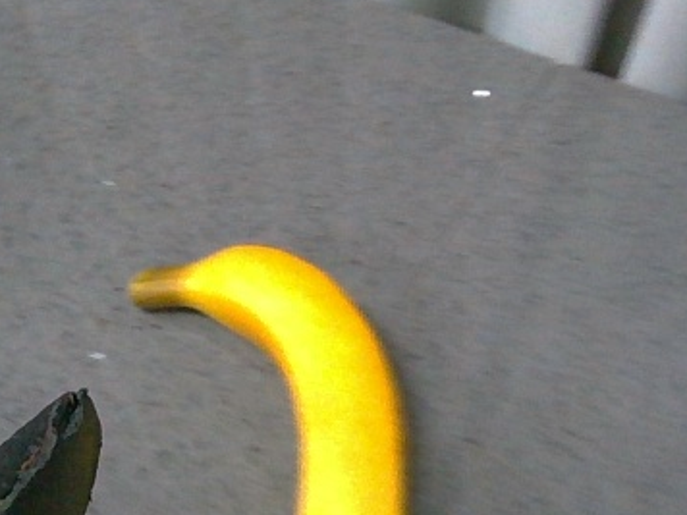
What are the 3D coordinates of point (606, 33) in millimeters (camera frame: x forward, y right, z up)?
(415, 142, 121)

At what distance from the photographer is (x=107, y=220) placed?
350 mm

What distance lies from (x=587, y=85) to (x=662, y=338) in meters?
0.160

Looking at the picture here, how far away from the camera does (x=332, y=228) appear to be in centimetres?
34.9

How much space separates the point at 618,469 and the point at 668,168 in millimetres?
166

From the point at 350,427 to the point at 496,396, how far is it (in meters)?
0.073

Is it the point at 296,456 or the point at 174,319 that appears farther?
the point at 174,319

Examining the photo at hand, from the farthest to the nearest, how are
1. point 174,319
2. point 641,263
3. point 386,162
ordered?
point 386,162 → point 641,263 → point 174,319

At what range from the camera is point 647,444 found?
0.284 m

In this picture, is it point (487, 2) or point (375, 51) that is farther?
point (487, 2)

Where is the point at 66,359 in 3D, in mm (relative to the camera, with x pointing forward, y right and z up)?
(305, -111, -41)

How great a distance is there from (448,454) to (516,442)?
25 mm

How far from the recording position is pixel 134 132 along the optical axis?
1.270 ft

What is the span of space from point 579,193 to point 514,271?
6.0cm

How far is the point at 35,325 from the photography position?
31.5 centimetres

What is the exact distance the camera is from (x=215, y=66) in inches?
16.50

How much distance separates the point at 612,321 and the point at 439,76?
6.65 inches

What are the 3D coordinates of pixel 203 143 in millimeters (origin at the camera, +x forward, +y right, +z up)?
(382, -70, 57)

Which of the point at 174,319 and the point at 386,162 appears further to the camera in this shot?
the point at 386,162

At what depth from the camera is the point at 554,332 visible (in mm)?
317

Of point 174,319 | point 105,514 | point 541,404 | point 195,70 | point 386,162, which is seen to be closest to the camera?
point 105,514

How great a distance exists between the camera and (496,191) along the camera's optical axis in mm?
366

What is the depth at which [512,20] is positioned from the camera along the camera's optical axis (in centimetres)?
43.9
